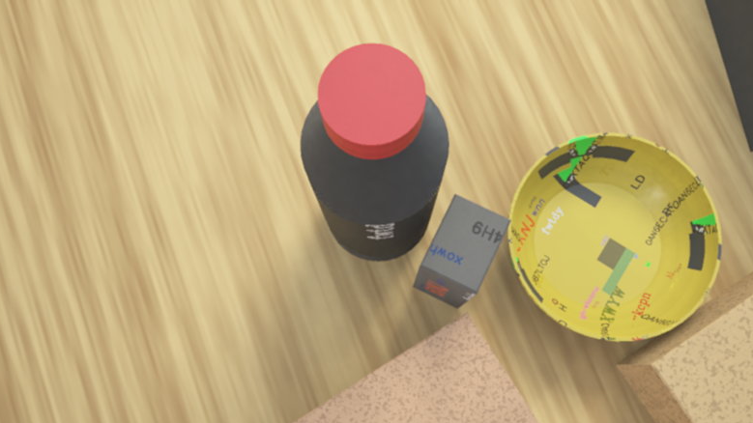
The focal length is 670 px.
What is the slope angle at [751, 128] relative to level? 90°
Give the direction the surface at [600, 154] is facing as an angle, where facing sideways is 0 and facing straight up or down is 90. 34°
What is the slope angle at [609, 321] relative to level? 47°
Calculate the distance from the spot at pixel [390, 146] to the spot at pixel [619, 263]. 171 mm
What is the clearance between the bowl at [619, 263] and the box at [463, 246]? 6 mm
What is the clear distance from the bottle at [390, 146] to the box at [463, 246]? 6 mm
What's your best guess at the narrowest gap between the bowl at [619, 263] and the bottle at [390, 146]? 33 mm
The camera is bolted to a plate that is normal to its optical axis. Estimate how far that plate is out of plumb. 77°
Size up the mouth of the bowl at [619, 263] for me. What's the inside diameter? 90 mm
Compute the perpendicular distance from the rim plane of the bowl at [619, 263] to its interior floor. 24 mm
